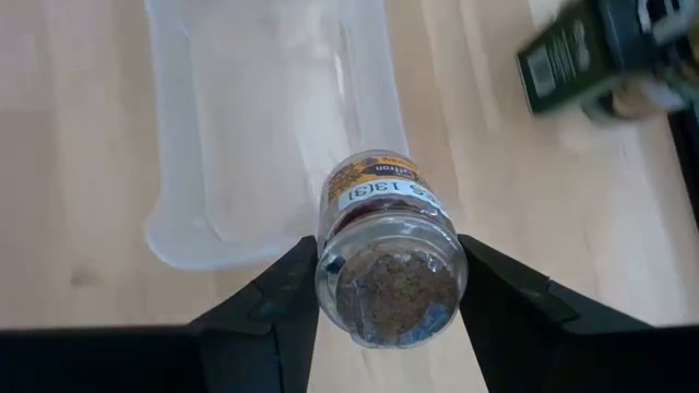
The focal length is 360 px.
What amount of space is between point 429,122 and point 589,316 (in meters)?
0.23

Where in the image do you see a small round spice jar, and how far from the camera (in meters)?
[389,257], 0.080 meters

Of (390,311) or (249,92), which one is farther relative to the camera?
(249,92)

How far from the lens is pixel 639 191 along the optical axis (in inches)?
11.32

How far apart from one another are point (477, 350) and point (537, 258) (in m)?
0.22

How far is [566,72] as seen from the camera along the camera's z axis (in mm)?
245

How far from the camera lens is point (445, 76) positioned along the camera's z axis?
0.28 meters

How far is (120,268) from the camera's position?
0.810ft

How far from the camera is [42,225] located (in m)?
0.25

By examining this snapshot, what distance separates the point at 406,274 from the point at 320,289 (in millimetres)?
21

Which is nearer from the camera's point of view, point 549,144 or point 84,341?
point 84,341

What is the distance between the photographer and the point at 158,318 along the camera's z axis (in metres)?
0.24

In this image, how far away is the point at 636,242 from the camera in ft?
0.93

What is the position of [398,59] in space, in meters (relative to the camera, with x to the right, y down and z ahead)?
(0.039, -0.108, 0.283)

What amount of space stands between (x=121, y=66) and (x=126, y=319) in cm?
18.3

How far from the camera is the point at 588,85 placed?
0.23 meters

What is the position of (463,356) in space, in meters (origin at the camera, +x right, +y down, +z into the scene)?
(0.084, 0.118, 0.261)

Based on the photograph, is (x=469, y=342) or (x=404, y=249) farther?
(x=469, y=342)
